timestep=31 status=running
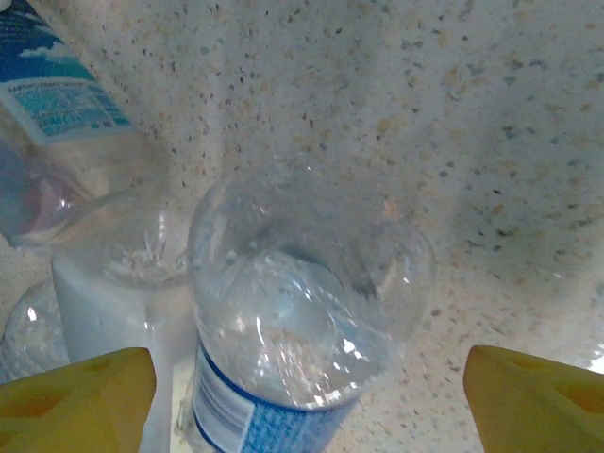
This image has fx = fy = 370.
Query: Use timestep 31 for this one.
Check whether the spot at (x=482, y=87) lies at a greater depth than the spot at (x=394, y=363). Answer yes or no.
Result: No
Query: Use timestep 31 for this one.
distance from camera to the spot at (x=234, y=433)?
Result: 10.5 centimeters
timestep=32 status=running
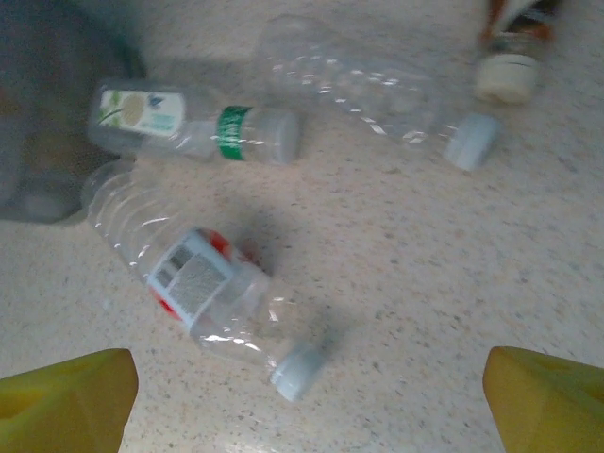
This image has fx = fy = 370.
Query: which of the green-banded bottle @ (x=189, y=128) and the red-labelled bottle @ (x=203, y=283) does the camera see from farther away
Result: The green-banded bottle
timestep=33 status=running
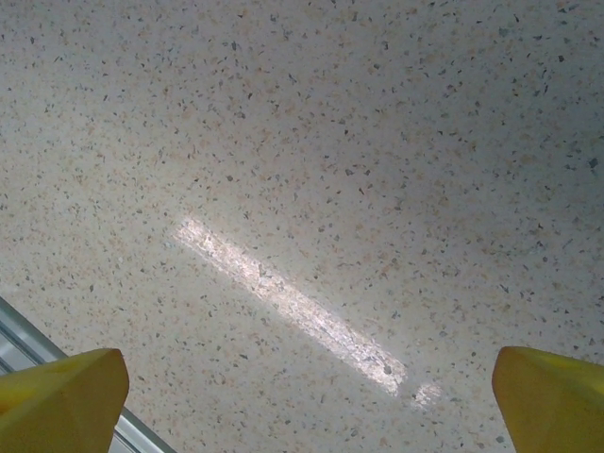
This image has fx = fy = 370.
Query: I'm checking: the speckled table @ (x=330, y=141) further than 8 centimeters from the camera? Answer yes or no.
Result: Yes
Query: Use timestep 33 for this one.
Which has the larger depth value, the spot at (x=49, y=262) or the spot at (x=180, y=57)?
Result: The spot at (x=49, y=262)
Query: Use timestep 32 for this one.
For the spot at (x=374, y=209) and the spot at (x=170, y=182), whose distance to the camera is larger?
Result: The spot at (x=170, y=182)
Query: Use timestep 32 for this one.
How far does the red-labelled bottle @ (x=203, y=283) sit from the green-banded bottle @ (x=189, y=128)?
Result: 11.2 centimeters
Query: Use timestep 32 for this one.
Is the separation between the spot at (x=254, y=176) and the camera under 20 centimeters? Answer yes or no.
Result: No
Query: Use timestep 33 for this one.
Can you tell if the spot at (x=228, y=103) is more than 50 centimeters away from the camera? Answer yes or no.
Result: No
